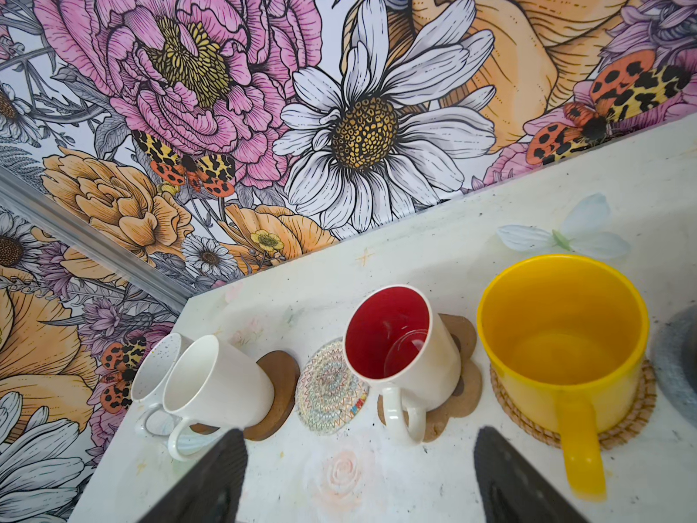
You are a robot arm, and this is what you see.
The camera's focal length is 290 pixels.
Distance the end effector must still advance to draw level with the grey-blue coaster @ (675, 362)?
0.092m
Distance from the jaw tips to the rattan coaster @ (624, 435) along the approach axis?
0.067m
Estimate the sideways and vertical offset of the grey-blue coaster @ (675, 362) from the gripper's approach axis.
0.220m right / 0.052m down
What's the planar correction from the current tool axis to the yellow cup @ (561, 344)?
0.162m right / 0.062m down
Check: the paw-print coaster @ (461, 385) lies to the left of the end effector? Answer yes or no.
no
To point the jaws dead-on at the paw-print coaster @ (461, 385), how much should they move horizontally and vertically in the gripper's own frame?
0.095m right / 0.115m down
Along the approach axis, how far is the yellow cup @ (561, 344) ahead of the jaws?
0.121m
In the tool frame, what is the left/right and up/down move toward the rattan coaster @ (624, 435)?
0.180m right / 0.089m down
